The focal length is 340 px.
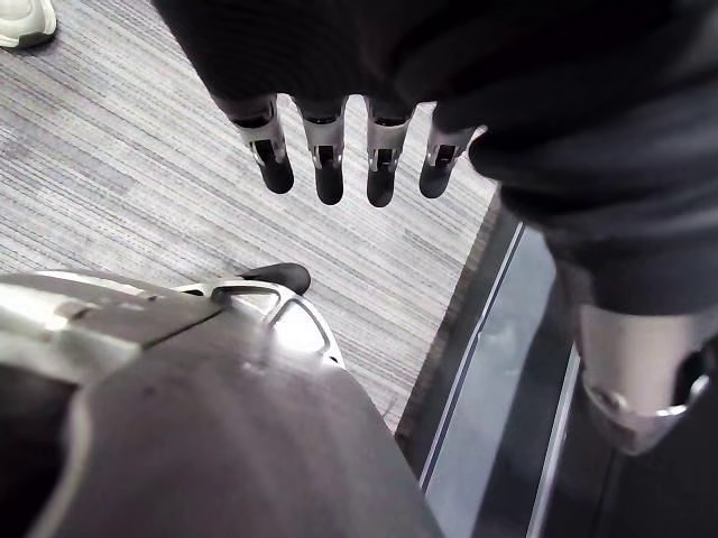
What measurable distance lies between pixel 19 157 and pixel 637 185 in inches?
27.87

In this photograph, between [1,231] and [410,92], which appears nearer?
[410,92]

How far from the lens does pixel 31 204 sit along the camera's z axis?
481mm

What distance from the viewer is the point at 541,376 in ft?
1.852

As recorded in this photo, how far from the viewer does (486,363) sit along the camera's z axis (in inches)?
21.02

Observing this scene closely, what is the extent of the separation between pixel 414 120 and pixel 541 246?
1.163 feet

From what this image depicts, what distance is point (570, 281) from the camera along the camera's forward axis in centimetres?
8.8

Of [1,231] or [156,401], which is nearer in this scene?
[156,401]

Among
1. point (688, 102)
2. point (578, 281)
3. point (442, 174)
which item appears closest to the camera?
point (688, 102)

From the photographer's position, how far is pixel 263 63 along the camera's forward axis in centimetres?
7.6

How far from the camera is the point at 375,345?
0.618 m

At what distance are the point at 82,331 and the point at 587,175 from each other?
5.69 inches

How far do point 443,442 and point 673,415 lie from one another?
43.4cm

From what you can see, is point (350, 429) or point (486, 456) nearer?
point (350, 429)

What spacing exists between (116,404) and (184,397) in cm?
1.6

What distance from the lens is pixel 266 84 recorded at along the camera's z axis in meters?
0.082

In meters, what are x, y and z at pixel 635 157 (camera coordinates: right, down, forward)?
(0.046, -0.021, 0.059)

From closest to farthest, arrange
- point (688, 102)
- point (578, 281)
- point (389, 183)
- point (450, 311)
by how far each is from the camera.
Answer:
point (688, 102)
point (578, 281)
point (389, 183)
point (450, 311)

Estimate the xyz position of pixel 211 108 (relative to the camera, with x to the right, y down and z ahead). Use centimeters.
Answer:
(-26.5, -28.7, 57.3)

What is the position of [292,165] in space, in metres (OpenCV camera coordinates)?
(-0.138, -0.204, 0.610)

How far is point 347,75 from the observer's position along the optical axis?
0.082 meters

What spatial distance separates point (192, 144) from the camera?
1.832 ft

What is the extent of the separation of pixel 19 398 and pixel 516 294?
59.0 centimetres
